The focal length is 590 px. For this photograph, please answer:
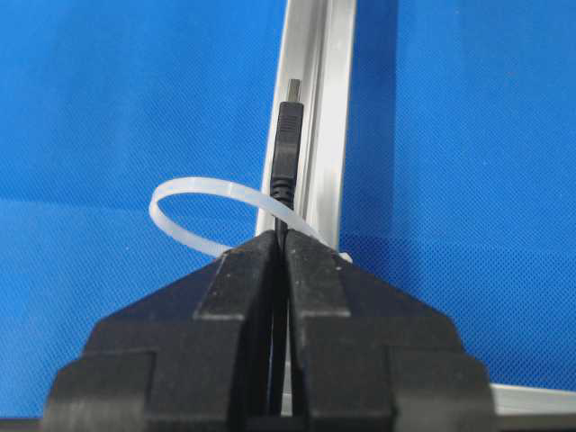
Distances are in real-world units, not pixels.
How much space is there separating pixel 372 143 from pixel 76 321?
140mm

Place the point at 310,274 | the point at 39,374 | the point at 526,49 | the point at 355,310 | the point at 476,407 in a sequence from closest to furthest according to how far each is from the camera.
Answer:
the point at 476,407 < the point at 355,310 < the point at 310,274 < the point at 39,374 < the point at 526,49

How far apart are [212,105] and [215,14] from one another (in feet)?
0.172

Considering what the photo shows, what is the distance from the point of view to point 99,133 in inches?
9.96

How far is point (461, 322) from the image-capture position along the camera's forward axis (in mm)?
218

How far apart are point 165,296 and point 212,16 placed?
0.220 m

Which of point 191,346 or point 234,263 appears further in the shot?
point 234,263

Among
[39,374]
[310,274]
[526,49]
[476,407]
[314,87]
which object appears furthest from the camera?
[526,49]

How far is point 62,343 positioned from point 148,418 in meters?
0.165

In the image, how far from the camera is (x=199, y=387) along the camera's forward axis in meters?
0.067

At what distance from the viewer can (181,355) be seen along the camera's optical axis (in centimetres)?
7.3

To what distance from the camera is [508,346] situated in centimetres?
21.5

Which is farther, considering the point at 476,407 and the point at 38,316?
the point at 38,316

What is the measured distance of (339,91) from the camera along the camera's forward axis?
233 millimetres

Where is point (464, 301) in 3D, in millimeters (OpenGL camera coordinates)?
(69, -29, -223)

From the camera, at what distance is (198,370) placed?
70mm

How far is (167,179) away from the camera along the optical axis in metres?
0.244

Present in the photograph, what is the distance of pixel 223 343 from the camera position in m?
0.075

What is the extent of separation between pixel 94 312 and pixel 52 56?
12.8cm

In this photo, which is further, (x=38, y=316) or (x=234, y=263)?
(x=38, y=316)

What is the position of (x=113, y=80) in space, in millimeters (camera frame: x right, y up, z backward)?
(-77, 65, -265)

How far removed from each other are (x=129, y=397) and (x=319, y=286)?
41mm

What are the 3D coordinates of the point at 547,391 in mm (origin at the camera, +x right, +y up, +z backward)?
(81, -51, -180)
